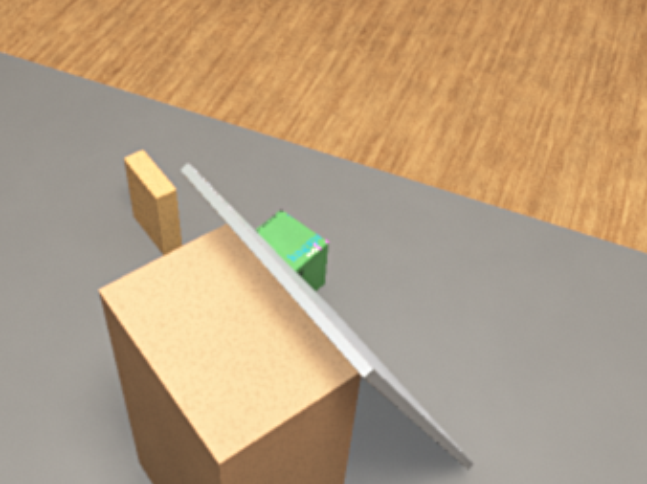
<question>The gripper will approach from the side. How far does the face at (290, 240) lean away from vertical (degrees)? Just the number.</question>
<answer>90</answer>
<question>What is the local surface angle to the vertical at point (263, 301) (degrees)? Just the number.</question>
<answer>90</answer>
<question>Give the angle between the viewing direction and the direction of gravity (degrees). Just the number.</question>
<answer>40</answer>
